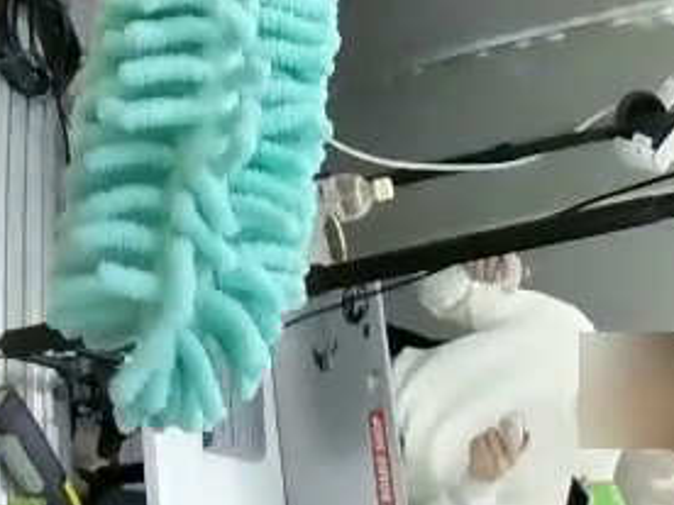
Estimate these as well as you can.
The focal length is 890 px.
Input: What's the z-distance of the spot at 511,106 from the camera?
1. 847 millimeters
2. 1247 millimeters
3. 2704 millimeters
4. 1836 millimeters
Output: 3.
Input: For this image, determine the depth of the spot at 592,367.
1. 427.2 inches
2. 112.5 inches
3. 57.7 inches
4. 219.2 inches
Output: 3.
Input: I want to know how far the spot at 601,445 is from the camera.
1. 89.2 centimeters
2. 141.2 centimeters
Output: 2.
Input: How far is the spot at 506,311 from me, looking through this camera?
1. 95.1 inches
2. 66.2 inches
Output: 2.
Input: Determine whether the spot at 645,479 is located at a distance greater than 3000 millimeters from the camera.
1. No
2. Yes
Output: 1.
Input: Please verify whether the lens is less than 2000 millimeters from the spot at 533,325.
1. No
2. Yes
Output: 2.
